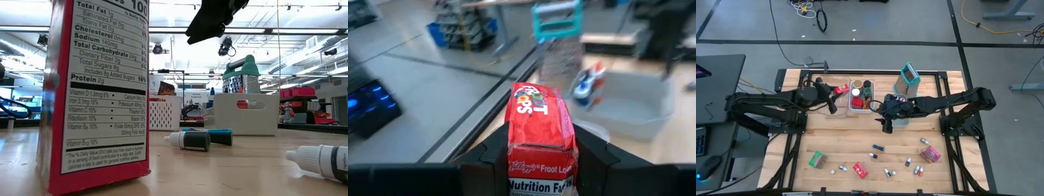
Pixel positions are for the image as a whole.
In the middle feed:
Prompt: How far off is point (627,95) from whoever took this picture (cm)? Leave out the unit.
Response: 45.6

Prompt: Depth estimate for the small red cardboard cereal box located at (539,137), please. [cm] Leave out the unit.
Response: 8.2

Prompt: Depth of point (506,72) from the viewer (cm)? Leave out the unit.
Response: 240.5

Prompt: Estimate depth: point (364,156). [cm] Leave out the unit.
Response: 167.3

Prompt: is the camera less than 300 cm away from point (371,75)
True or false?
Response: True.

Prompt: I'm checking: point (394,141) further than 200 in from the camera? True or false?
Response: False.

